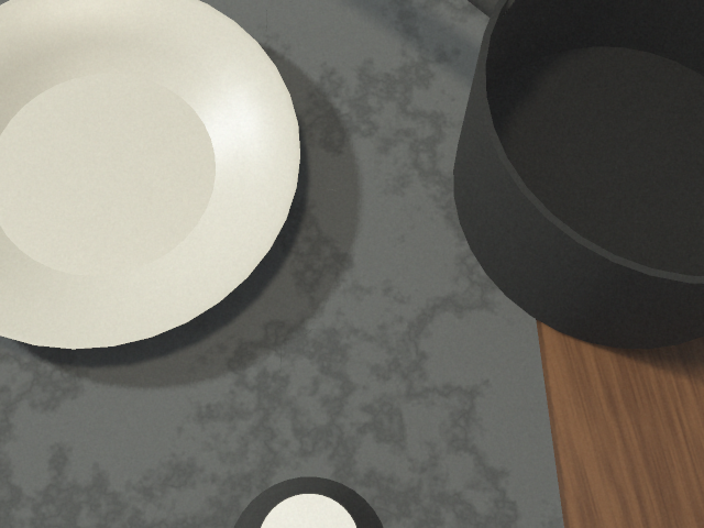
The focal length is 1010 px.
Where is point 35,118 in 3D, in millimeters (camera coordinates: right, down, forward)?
(-155, -71, 497)

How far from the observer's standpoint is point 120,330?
441 mm

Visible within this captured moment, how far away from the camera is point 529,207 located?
0.395 metres

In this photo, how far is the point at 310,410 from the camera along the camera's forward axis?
17.88 inches

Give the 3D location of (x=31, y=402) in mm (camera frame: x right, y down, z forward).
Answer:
(-143, 61, 451)

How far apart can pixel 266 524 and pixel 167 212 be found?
219 mm

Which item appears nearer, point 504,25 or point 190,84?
point 504,25

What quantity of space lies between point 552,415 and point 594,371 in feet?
0.097

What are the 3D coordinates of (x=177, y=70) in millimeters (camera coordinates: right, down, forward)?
(-87, -96, 505)

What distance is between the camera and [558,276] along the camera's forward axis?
0.421 metres

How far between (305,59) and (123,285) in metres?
0.151

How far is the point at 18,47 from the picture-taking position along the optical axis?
49.9 centimetres

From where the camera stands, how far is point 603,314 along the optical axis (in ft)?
1.420

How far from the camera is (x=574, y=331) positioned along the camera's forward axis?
0.465 meters

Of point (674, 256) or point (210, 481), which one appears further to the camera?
point (674, 256)

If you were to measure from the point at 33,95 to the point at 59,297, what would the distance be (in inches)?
4.35

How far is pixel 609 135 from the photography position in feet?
1.661

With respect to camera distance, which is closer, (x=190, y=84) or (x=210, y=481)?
(x=210, y=481)

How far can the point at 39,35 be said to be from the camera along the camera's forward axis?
0.501 metres

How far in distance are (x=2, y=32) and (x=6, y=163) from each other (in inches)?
2.58

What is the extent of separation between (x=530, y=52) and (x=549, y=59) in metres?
0.018
